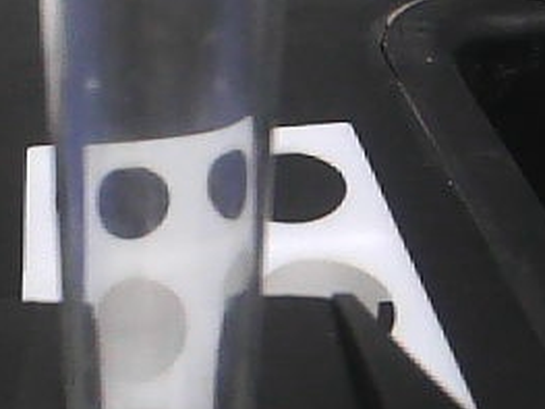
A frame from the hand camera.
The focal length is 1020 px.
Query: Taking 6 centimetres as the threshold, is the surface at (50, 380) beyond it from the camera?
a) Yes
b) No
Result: a
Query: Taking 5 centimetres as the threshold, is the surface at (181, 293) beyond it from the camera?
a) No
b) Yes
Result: b
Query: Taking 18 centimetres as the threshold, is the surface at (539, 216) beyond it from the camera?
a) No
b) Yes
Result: b
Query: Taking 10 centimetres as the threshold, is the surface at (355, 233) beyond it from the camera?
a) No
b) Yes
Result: b
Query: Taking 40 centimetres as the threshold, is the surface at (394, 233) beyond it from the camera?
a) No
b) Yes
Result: a
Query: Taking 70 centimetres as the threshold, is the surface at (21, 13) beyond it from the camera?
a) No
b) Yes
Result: a
